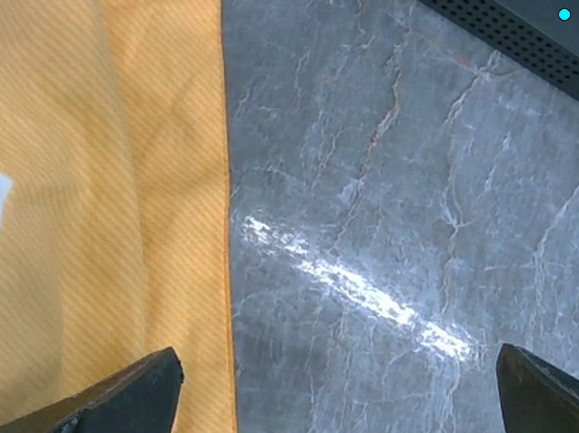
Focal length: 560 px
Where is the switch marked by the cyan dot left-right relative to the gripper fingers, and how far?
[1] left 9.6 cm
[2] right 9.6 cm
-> [2]
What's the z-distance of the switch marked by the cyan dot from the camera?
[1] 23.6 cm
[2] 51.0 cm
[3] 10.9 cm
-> [1]
